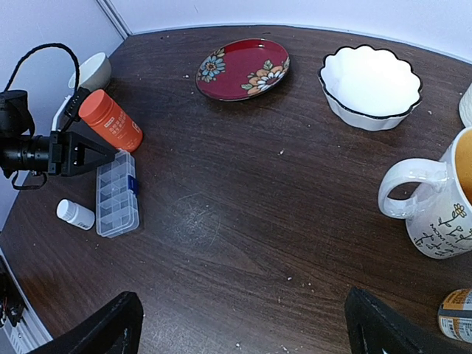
Prompt: If this photo were printed on thin paper and held up to a light, would the small white bottle seen at (71, 212) look to the right or left of the cream mug when seen from the back?
Response: right

Prompt: Turning the photo 90 degrees so its right edge becomes the bottom, would the cream mug be below or above the gripper?
Response: below

